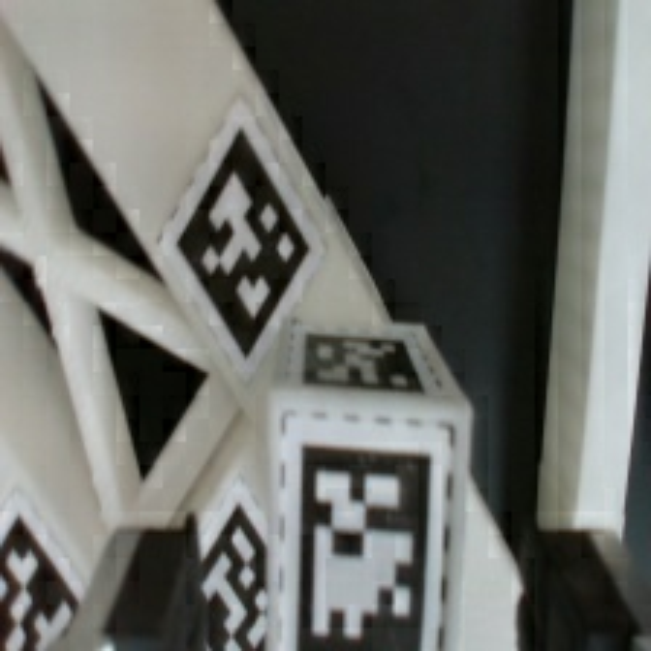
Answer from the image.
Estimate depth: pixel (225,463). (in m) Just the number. 0.111
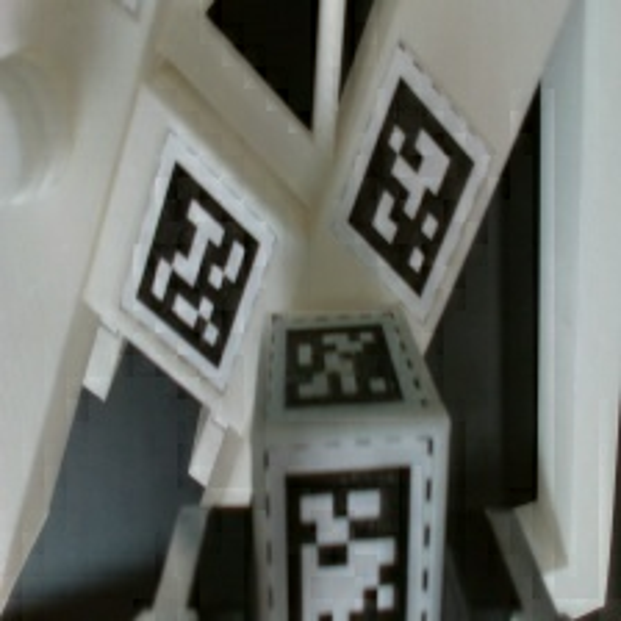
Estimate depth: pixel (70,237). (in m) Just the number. 0.095
